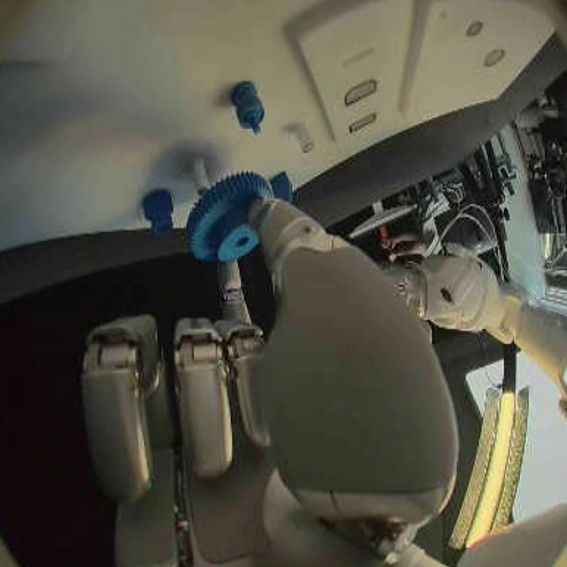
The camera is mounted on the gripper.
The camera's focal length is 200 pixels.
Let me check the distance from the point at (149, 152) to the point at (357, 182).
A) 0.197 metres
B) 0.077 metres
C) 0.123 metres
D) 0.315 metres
D)
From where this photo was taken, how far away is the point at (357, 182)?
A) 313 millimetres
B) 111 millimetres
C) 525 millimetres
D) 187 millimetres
A)
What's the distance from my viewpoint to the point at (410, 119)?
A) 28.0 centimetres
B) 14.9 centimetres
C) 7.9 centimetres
B)
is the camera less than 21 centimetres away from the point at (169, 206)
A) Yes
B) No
A)
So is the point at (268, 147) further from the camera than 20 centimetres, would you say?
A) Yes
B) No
B)
